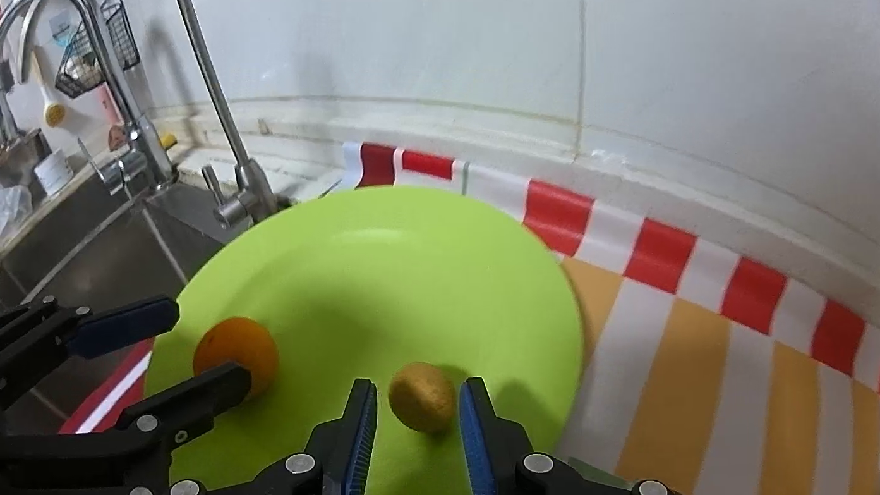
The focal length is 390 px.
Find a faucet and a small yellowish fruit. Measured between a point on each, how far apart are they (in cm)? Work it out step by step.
Faucet: at (211, 84), depth ≈ 21.7 cm
Small yellowish fruit: at (422, 397), depth ≈ 13.8 cm
Gap in the image plane ≈ 23.2 cm
Depth gap = 21.7 − 13.8 = 7.9 cm
Distance = √(gap in the image plane² + depth gap²) = √(23.2² + 7.9²) = 24.5 cm
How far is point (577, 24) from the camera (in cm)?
16.0
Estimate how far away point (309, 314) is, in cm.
20.4
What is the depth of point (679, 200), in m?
0.18
